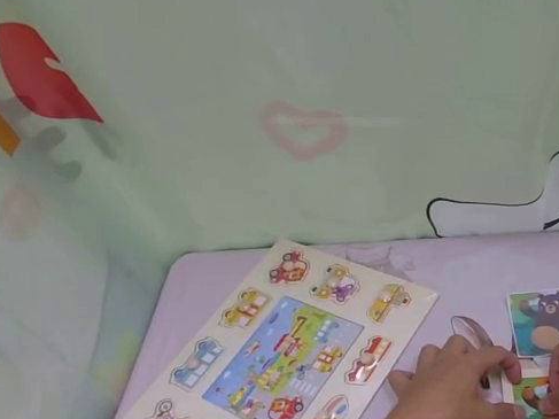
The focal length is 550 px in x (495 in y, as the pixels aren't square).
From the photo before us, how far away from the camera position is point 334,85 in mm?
480

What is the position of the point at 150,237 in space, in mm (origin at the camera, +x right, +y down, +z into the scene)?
(-144, 39, 690)

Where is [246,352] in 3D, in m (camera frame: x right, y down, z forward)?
(-0.036, 0.168, 0.594)

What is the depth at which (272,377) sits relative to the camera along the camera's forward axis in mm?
560

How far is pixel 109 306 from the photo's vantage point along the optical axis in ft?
2.04

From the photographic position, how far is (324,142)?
53.7 centimetres

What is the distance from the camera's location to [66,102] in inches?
22.51

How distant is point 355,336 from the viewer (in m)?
0.56

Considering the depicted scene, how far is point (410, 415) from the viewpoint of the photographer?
38.0 centimetres

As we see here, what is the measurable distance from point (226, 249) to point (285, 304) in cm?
13.8

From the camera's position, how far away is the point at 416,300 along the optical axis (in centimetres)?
56.4

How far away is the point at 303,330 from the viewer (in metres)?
0.59

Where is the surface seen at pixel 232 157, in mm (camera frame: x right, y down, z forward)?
(-43, -54, 587)
